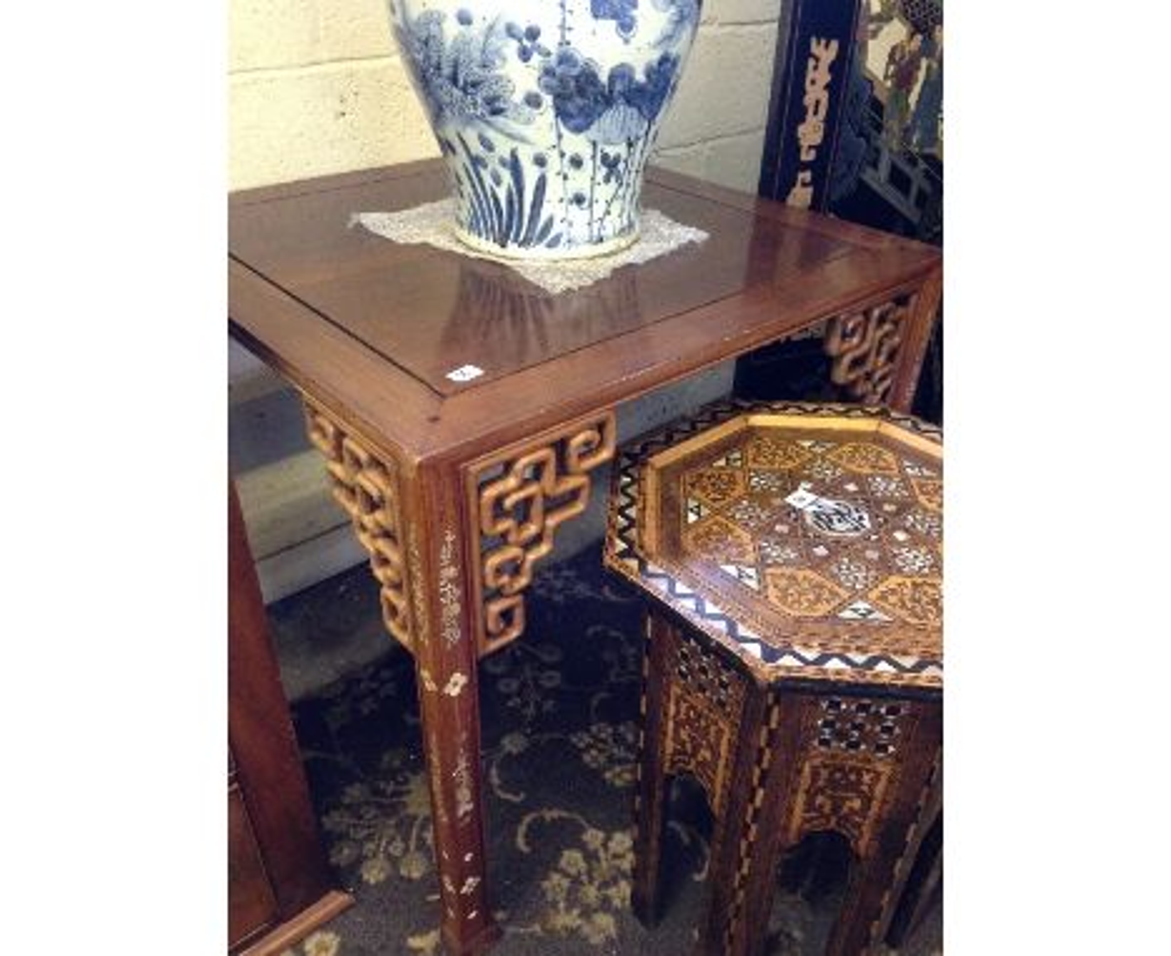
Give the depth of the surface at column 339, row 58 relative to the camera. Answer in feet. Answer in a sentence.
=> That's 6.9 feet.
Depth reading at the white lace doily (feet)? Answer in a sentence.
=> I'd say 5.7 feet.
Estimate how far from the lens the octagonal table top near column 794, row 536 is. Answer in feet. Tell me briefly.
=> Depth: 5.4 feet.
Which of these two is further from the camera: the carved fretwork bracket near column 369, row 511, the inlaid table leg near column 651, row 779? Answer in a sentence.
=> The inlaid table leg is the farther one.
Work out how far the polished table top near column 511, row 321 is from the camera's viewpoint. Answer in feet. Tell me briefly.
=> Roughly 5.3 feet.
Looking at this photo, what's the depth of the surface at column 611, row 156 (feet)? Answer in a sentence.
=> It's roughly 5.6 feet from the lens.
